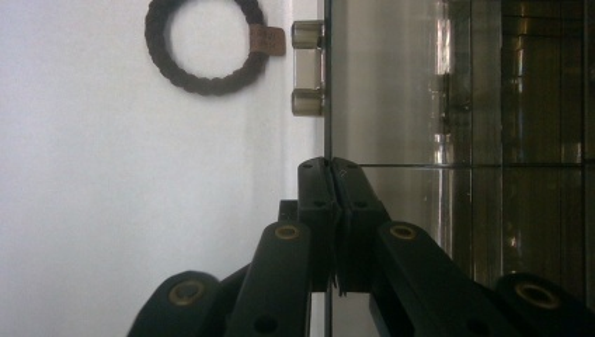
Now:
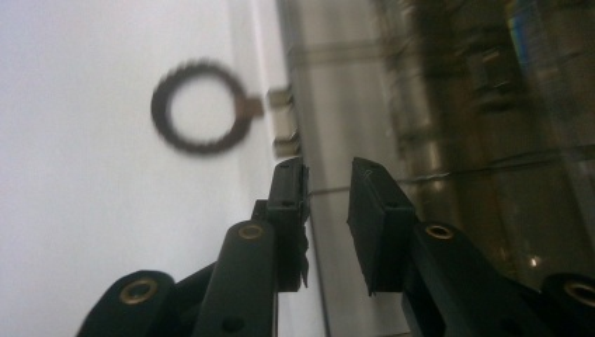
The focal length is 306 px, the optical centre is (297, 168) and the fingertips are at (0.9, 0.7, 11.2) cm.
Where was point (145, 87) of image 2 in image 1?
out of view
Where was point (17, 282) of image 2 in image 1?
out of view
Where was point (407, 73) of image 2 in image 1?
[475, 24]
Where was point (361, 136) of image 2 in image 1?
[400, 97]
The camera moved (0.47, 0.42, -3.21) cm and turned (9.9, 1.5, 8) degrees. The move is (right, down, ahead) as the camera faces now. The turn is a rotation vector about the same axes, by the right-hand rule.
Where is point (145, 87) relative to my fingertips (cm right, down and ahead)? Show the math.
Same point in image 1: out of view, so can't triangulate
Depth by eye ≈ 18.8 cm
Right of the camera = (x - centre x) * depth / focal length = (145 - 297) * 18.8 / 306 = -9.3 cm
Down from the camera = (y - centre y) * depth / focal length = (87 - 168) * 18.8 / 306 = -5.0 cm
Offset = (right, down, depth) - fingertips = (-9.3, -5.0, 18.8) - (0.9, 0.7, 11.2) = (-10.2, -5.7, 7.6) cm
Between the fingers? no
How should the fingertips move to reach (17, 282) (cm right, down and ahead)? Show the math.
Same point in image 1: out of view, so can't triangulate
Depth by eye ≈ 16.0 cm
Right of the camera = (x - centre x) * depth / focal length = (17 - 297) * 16.0 / 306 = -14.6 cm
Down from the camera = (y - centre y) * depth / focal length = (282 - 168) * 16.0 / 306 = 6.0 cm
Offset = (right, down, depth) - fingertips = (-14.6, 6.0, 16.0) - (0.9, 0.7, 11.2) = (-15.5, 5.3, 4.8) cm
Between the fingers? no
